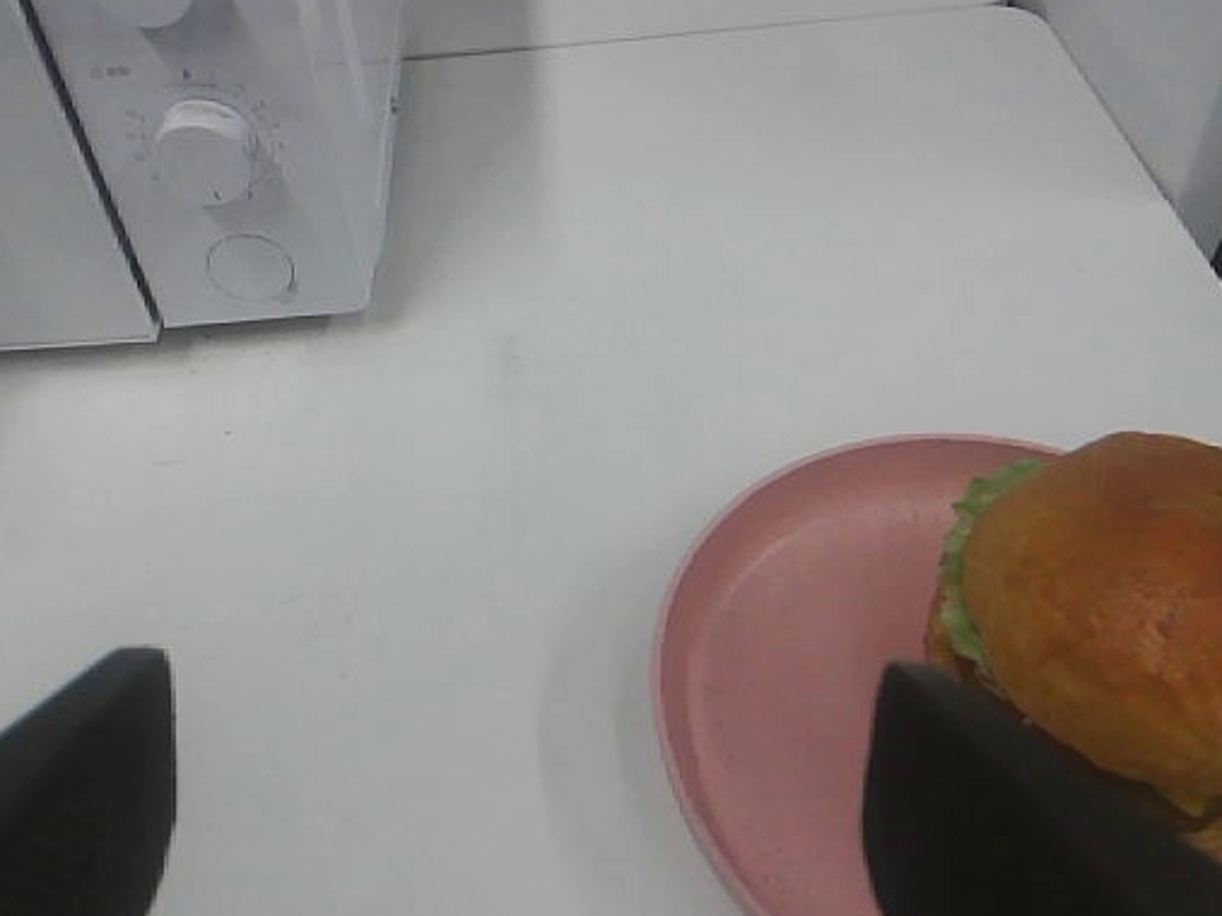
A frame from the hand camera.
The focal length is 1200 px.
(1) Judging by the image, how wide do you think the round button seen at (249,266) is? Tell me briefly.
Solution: Measured across, the round button seen at (249,266) comes to 3.4 centimetres.
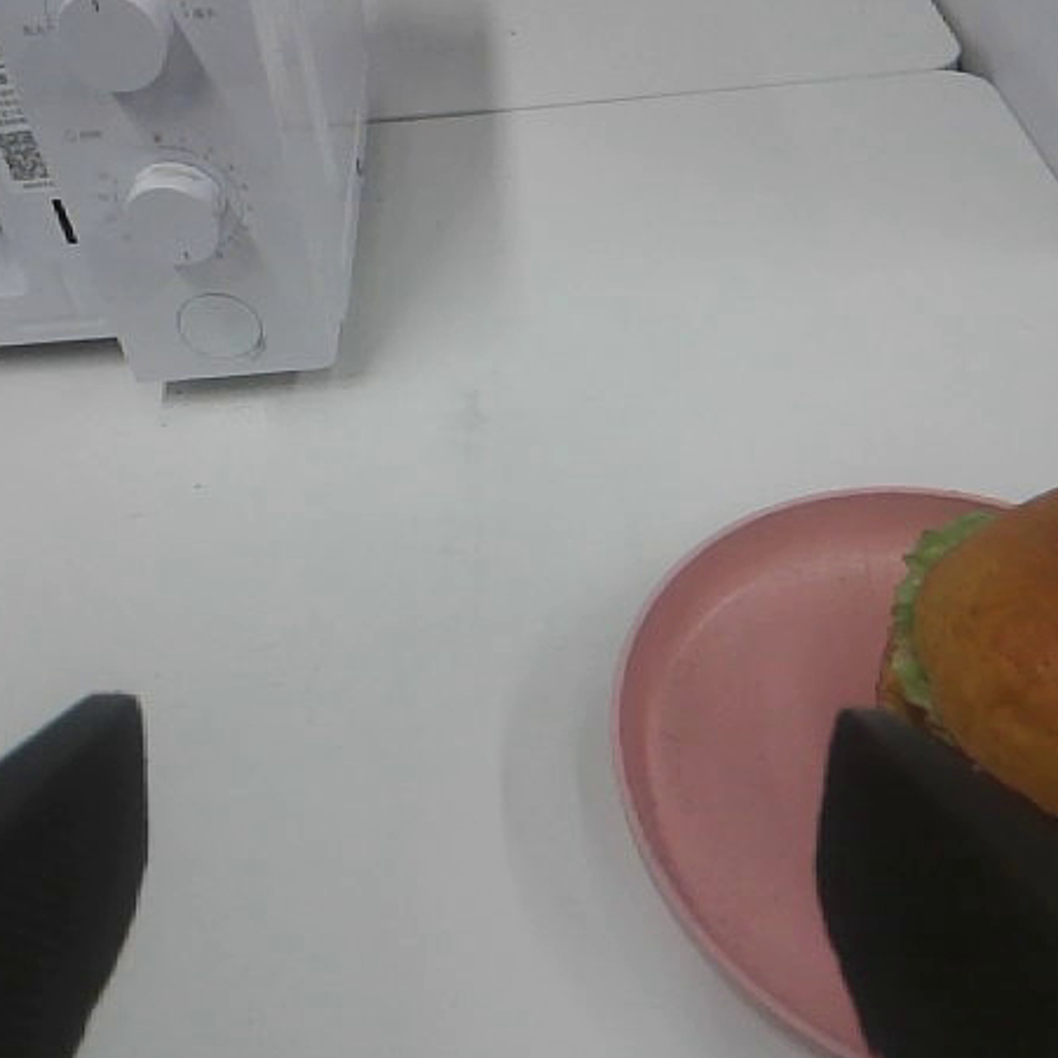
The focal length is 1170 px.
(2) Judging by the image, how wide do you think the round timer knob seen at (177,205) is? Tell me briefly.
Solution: Measured across, the round timer knob seen at (177,205) comes to 3.6 centimetres.
